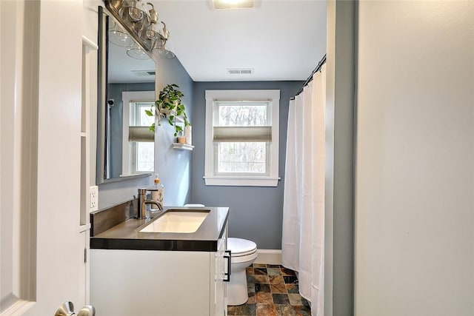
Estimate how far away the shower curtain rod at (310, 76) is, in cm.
196.2
